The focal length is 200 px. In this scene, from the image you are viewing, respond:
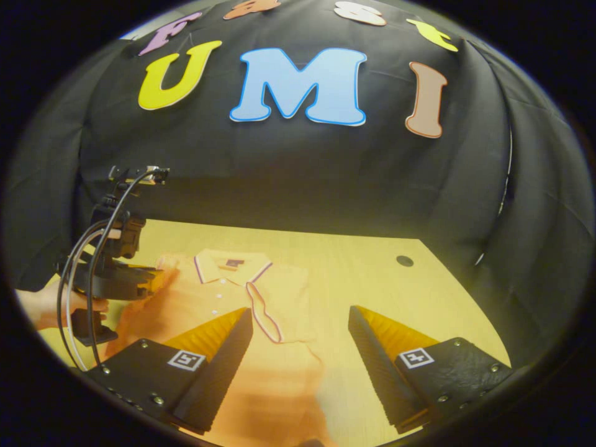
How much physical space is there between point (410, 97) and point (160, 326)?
0.822 meters

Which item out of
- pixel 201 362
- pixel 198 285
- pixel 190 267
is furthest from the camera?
pixel 190 267

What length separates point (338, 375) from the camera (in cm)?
20.2

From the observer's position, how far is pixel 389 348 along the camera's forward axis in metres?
0.077

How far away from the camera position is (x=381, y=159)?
1.588ft

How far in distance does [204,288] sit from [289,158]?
395 mm

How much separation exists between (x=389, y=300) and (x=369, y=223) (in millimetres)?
294

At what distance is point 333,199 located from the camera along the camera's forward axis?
54.3cm

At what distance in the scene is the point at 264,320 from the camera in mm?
281

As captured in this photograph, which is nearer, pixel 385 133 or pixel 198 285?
pixel 198 285

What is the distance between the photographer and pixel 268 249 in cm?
49.6

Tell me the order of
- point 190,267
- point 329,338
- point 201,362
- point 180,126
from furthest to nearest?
point 180,126
point 190,267
point 329,338
point 201,362

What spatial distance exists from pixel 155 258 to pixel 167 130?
41.3 centimetres

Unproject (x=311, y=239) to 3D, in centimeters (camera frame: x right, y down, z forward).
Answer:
(3.8, 5.1, 55.7)

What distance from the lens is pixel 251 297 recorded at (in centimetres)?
32.6

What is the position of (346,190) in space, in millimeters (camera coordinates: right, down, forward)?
(132, -102, 530)

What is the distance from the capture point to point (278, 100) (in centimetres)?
40.9

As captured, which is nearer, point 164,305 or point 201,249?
point 164,305

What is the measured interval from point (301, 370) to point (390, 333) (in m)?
0.203

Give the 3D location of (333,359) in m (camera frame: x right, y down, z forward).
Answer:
(0.053, 0.233, 0.230)

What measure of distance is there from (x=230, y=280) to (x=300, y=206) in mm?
297

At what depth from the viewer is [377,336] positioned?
0.093 m

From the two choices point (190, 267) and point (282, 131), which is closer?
point (190, 267)
